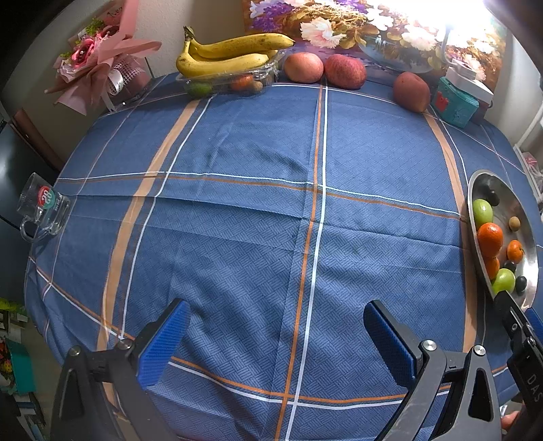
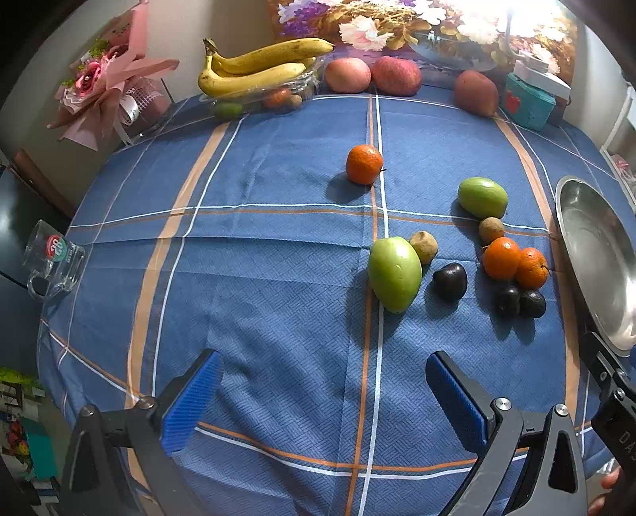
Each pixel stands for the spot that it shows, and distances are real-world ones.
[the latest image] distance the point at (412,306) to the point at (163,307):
8.8 inches
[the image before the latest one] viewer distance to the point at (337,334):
6.4 inches
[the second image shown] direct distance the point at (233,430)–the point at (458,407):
6.3 inches
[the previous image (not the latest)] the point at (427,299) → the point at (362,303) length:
3.0 inches
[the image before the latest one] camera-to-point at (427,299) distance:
6.5 inches
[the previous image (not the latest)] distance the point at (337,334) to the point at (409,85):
15.5 inches
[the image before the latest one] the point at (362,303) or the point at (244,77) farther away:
the point at (244,77)
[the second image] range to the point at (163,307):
7.9 inches
